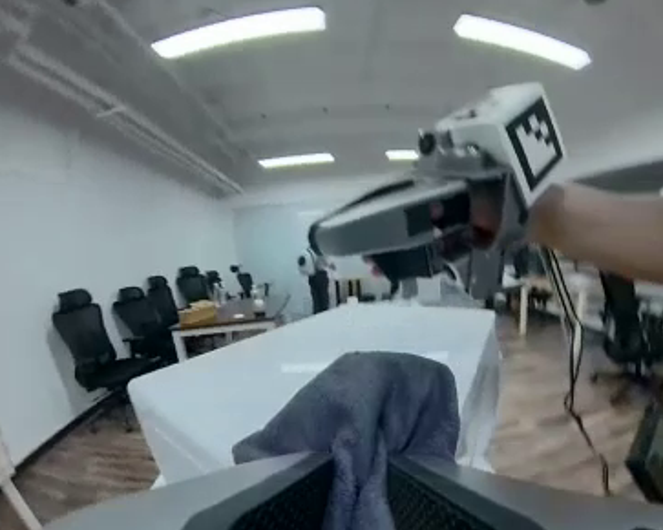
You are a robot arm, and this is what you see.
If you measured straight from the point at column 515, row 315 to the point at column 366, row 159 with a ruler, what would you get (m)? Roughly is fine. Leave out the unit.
4.1

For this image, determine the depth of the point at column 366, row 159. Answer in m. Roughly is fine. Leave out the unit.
5.6

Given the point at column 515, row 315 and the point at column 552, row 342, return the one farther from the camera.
point at column 515, row 315

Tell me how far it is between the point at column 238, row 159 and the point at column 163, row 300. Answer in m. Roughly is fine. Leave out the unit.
3.3

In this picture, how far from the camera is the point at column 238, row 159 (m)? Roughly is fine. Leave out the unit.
5.4

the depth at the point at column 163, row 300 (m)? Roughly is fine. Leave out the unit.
3.3

